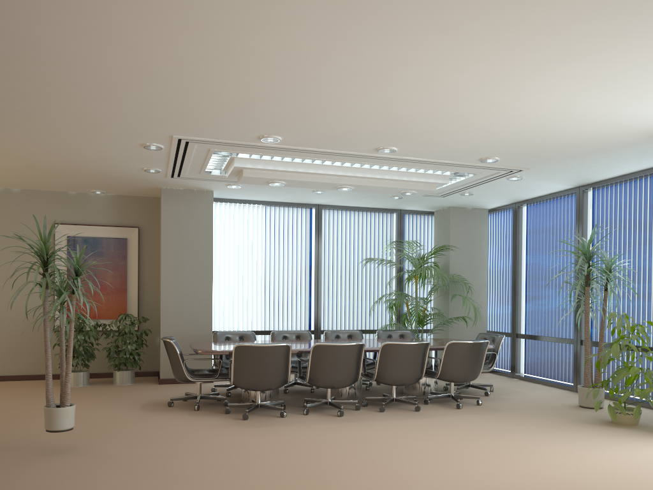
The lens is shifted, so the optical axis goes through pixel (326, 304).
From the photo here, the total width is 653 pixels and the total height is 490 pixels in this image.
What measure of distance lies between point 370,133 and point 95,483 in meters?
4.07

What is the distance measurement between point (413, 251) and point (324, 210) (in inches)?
74.5

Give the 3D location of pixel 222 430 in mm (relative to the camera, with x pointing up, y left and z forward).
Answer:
(-1281, 1053, 5713)

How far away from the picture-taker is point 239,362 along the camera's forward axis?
20.4 feet

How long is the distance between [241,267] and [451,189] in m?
3.78

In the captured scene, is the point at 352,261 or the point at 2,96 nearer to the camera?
the point at 2,96

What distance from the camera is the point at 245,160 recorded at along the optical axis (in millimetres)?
6838

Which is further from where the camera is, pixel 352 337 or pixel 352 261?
pixel 352 261

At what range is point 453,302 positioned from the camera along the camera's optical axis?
10226 millimetres

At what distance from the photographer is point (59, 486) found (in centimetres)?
400

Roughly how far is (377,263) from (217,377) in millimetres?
4085

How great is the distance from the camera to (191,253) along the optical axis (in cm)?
881

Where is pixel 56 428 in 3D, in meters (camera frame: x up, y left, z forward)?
(-1.05, 2.29, 4.77)

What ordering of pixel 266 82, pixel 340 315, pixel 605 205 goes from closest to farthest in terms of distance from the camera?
1. pixel 266 82
2. pixel 605 205
3. pixel 340 315

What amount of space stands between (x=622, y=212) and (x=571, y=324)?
185 cm

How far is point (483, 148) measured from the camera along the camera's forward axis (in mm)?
6281

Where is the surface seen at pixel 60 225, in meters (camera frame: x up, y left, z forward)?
(1.27, 4.27, 9.04)

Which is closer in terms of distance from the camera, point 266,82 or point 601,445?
point 266,82

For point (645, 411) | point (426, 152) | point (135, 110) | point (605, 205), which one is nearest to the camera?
point (135, 110)

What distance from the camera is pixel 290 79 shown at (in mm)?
4337

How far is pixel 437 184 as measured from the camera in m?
7.73

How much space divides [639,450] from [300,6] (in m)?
4.67

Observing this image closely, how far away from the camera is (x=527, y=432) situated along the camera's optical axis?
5.76 metres
